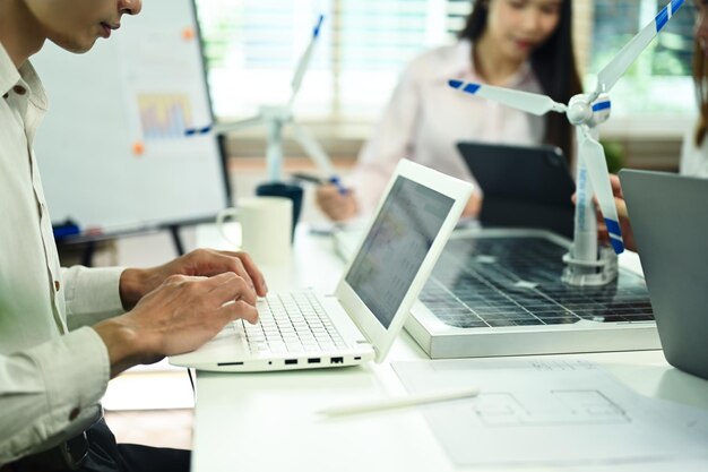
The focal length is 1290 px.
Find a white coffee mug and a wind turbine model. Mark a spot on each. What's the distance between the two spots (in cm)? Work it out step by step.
White coffee mug: pixel (261, 228), depth ~ 181.4 cm
Wind turbine model: pixel (281, 121), depth ~ 204.6 cm
Offset in the image plane ~ 17.1 cm
Depth offset = 204.6 - 181.4 = 23.2 cm
Distance = sqrt(offset in the image plane**2 + depth offset**2) = sqrt(17.1**2 + 23.2**2) = 28.8 cm
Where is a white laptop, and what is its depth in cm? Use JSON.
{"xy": [355, 292], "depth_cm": 150.3}
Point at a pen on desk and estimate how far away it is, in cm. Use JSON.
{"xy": [399, 402], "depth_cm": 125.4}
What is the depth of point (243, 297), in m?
1.410
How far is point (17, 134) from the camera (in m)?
1.411
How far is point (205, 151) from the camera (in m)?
2.473
